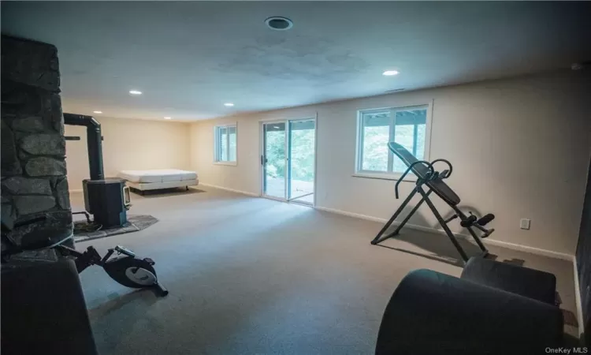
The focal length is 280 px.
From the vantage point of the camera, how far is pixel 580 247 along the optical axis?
2668 mm

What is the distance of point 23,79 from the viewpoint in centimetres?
210

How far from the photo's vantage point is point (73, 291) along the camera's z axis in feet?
4.13

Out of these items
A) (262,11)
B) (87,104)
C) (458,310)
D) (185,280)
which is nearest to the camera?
(458,310)

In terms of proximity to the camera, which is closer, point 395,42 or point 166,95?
point 395,42

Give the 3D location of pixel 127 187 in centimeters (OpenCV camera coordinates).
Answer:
(-271, 16, 445)

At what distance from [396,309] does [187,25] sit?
2.17 m

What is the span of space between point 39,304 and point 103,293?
1332 millimetres

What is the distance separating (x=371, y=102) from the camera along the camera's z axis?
4.54 meters

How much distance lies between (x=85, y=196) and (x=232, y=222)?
2.21 m

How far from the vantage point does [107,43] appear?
229 centimetres

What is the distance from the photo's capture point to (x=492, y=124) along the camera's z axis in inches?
135

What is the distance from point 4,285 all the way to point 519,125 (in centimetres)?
453

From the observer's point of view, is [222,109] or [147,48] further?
[222,109]

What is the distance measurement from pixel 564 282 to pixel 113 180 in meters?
5.60

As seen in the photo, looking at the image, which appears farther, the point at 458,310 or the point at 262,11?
the point at 262,11

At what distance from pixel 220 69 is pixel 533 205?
3.91 meters

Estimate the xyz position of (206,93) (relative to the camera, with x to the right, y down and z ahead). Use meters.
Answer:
(-1.39, -1.31, 4.32)

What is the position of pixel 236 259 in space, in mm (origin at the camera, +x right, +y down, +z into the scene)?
(-646, 906, 3037)

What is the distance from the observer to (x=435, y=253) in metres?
3.23

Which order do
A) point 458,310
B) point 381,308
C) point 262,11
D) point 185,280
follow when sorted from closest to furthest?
point 458,310
point 262,11
point 381,308
point 185,280

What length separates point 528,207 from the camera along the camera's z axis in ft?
10.7

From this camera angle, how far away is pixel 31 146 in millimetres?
2164
